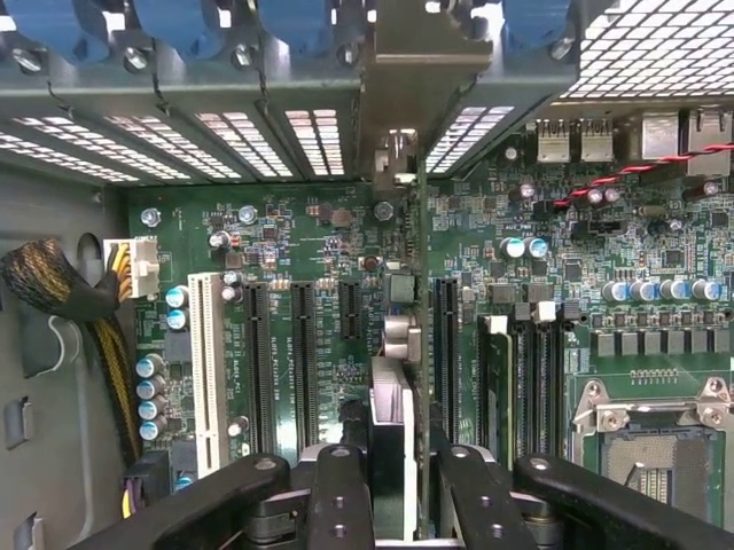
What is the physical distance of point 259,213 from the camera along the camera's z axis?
0.19 meters

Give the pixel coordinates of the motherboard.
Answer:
(321, 248)

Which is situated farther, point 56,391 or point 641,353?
point 641,353

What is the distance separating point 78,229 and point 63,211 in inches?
0.40

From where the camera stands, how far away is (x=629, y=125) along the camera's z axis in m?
0.17

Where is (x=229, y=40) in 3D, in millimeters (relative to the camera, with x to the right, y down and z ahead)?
(-25, -44, 81)

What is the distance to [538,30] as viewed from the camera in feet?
0.26

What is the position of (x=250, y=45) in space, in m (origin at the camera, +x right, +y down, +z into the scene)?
(-0.021, -0.043, 0.083)

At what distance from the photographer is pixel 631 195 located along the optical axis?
0.645ft

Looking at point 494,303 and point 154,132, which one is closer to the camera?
point 154,132

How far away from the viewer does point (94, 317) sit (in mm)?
143

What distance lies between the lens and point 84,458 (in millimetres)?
170

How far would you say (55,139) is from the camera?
11.7cm

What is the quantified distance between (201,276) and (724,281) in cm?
22.8

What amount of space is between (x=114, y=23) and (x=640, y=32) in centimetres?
11.7

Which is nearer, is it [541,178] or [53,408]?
[53,408]

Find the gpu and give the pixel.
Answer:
(392,425)

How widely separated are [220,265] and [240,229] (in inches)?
0.69

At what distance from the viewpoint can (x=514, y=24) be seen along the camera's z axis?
0.08 m
